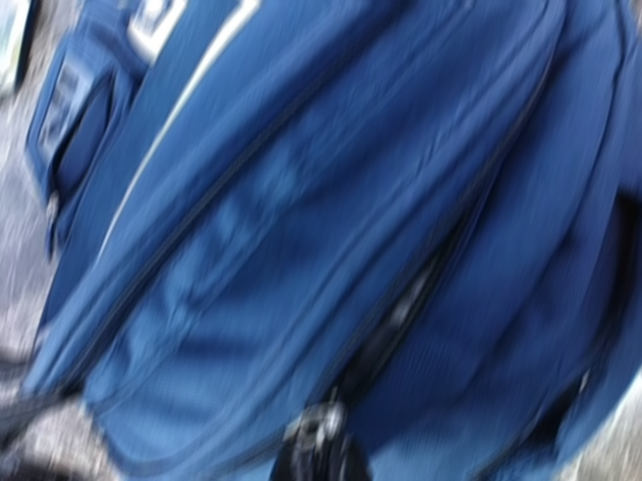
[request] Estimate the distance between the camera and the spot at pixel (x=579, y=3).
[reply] 13.8 cm
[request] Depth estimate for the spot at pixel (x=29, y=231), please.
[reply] 45.6 cm
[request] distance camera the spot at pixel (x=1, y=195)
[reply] 50.2 cm
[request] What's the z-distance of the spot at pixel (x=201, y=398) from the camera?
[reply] 10.5 cm
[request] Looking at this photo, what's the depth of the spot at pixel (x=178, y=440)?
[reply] 11.0 cm
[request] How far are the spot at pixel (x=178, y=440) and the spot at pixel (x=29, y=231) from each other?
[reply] 46.5 cm
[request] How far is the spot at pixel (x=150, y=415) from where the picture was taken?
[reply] 11.5 cm
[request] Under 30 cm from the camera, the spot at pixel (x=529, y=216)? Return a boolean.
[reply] true
